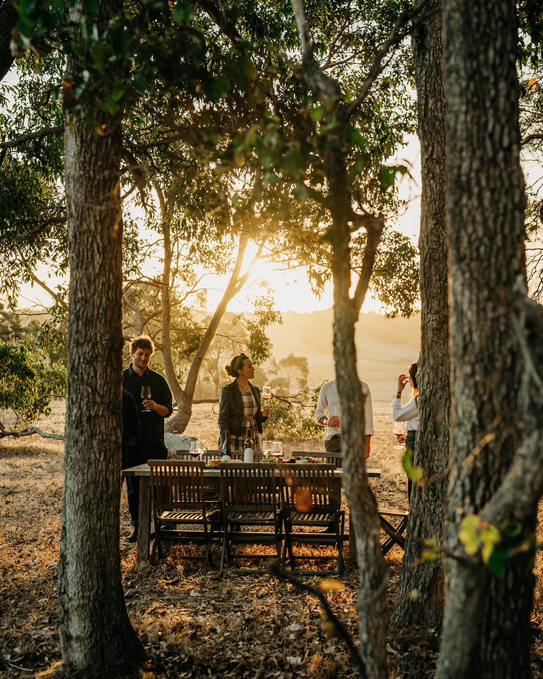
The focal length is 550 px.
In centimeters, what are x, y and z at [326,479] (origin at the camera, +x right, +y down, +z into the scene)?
(49, 125, 492)

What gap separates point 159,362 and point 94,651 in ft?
34.6

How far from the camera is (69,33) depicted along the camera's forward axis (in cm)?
304

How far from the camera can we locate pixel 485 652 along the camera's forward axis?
1869 mm

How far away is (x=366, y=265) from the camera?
2152 millimetres

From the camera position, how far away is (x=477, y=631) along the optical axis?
167cm

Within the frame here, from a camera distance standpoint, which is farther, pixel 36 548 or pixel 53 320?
pixel 53 320

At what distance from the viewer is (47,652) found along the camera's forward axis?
3291 mm

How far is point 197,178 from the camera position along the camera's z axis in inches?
158

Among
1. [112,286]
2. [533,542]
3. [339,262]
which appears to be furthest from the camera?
[112,286]

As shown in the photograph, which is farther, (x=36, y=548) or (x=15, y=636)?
(x=36, y=548)

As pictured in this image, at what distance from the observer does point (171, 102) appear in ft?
13.6

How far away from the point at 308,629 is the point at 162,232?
27.4ft

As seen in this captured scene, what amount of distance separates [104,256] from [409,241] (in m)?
7.67

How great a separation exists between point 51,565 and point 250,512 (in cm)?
190

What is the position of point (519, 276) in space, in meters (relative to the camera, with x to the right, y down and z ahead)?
(0.76, -0.19, 1.69)

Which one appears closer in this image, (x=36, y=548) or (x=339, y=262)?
(x=339, y=262)

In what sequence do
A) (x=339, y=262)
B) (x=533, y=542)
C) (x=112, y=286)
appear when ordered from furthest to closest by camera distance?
(x=112, y=286) → (x=339, y=262) → (x=533, y=542)

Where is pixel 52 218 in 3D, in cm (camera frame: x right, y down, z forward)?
(-311, -171, 784)

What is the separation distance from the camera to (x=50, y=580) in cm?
472

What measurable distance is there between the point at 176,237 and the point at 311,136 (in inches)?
179

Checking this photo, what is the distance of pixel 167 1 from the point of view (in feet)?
13.1

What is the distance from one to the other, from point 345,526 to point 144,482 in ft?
8.85
